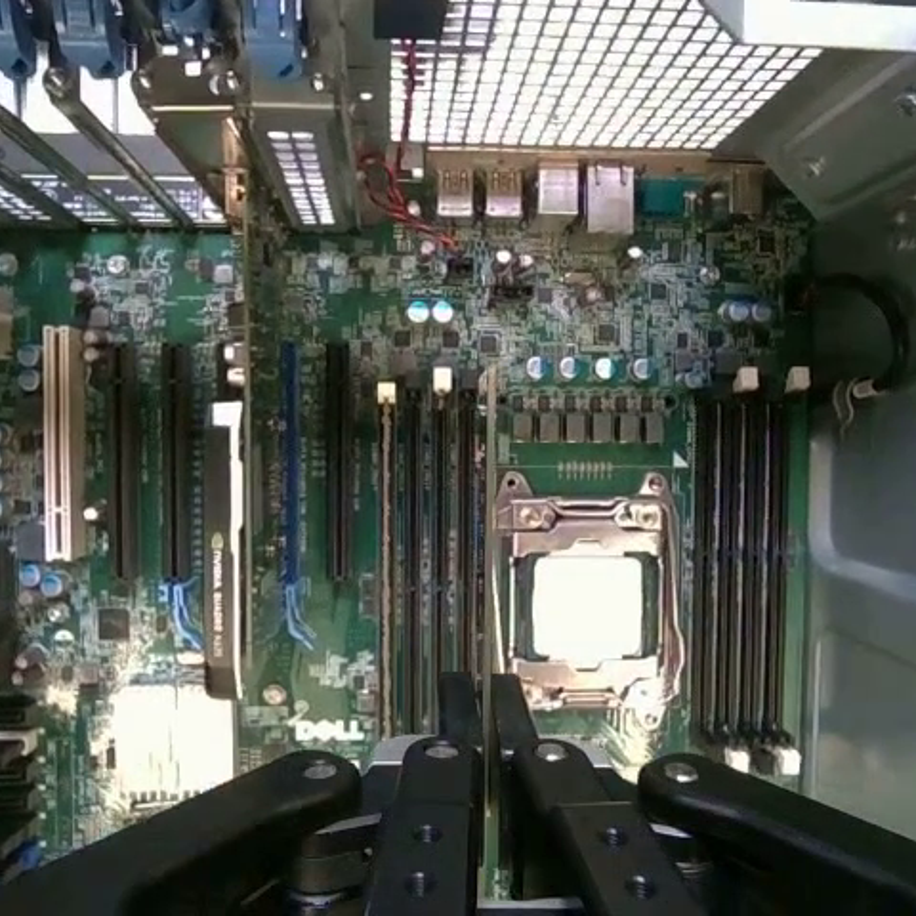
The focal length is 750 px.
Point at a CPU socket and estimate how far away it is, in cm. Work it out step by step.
Pixel: (590, 571)
Edge pixels: (586, 498), (593, 706)
Span in pixels = sqrt((593 - 586)^2 + (706 - 498)^2) = 208 px
Physical span ≈ 8.2 cm
Depth = focal length * physical span / span in pixels = 750 * 8.2 / 208 = 29.6 cm
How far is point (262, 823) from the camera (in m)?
0.088
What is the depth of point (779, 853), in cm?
8.7
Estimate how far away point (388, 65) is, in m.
0.194
